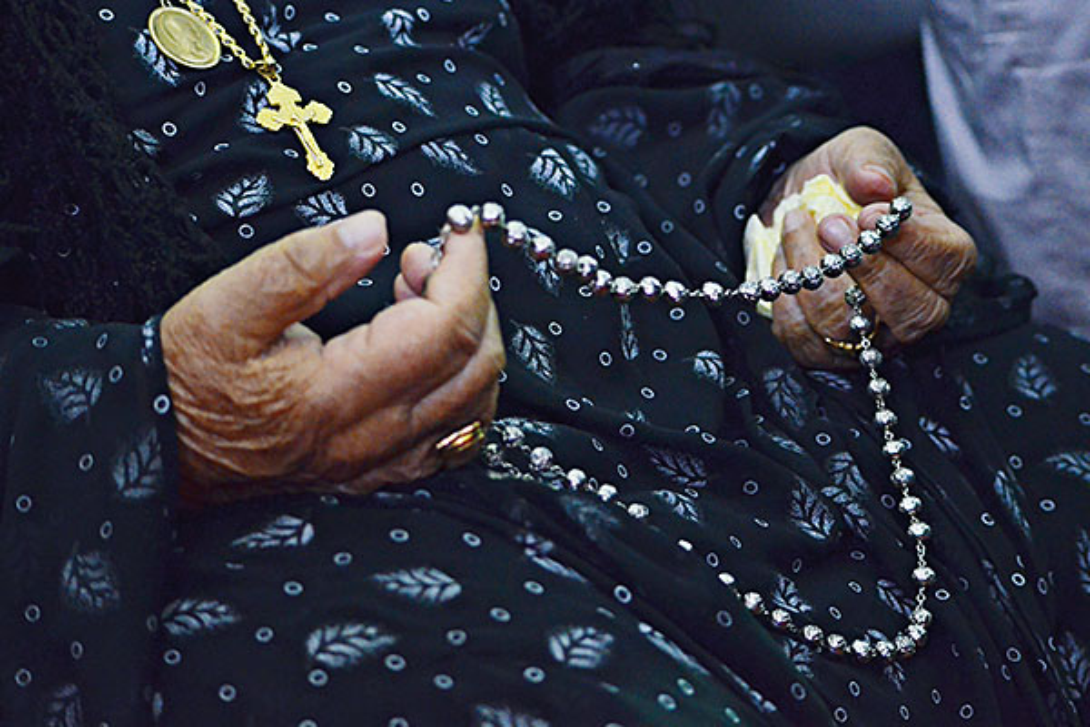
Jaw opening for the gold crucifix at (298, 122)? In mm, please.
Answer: The width of the gold crucifix at (298, 122) is 21 millimetres.
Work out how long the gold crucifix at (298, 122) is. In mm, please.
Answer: Measured end to end, the gold crucifix at (298, 122) is approximately 38 millimetres.
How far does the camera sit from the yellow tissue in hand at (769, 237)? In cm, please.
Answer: From where the picture was taken, the yellow tissue in hand at (769, 237) is about 75.3 centimetres away.
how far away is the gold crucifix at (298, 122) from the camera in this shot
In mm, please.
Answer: The distance from the camera to the gold crucifix at (298, 122) is 666 millimetres.
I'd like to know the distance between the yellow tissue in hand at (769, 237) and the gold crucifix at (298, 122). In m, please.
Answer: From the yellow tissue in hand at (769, 237) to the gold crucifix at (298, 122) it is 0.190 metres.
